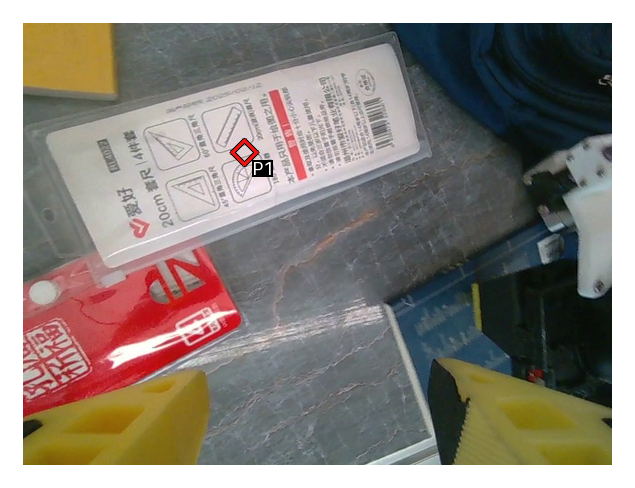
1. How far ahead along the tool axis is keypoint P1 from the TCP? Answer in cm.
approx. 14.6 cm
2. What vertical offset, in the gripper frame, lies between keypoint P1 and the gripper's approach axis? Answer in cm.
2.8 cm up
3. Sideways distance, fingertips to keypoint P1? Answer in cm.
4.4 cm left
